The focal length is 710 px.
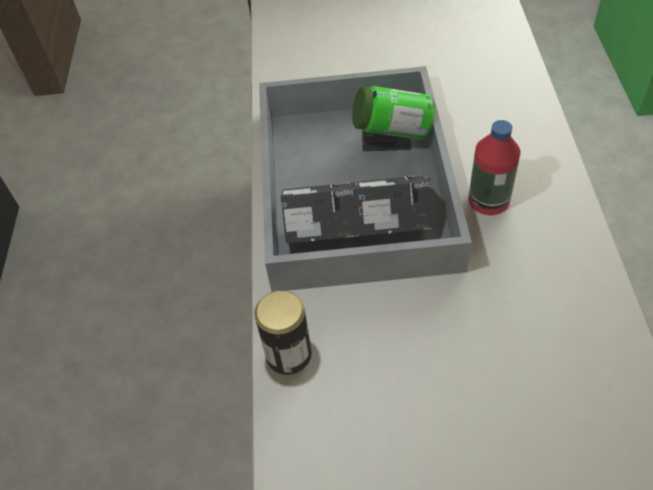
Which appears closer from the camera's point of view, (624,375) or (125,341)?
(624,375)

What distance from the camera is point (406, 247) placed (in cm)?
103.3

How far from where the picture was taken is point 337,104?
1.312m

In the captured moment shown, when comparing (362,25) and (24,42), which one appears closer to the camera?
(362,25)

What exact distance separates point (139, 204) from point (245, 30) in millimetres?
835

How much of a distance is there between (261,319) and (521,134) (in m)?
0.621

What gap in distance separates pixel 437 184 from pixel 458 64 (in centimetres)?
31.8

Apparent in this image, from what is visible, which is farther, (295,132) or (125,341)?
(125,341)

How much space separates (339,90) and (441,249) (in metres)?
0.405

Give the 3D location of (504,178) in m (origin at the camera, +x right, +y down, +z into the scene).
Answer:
(0.271, -0.101, 1.087)

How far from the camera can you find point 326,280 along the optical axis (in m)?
1.078

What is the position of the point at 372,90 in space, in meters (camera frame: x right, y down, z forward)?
(0.075, -0.250, 1.155)

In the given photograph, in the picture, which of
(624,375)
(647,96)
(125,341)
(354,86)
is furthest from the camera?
(647,96)

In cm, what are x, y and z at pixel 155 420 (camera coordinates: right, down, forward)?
(-39.5, 40.5, 165.2)

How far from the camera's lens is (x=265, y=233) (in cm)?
106.5

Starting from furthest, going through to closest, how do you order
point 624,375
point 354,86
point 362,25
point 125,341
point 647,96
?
1. point 647,96
2. point 125,341
3. point 362,25
4. point 354,86
5. point 624,375

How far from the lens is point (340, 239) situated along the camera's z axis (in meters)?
1.141

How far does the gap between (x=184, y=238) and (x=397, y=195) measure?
102.9 cm

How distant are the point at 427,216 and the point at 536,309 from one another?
0.210 meters

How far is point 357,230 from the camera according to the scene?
1.086 metres

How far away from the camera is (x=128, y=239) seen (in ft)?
6.511

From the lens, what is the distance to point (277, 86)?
4.166 ft

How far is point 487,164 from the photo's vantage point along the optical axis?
3.511 feet
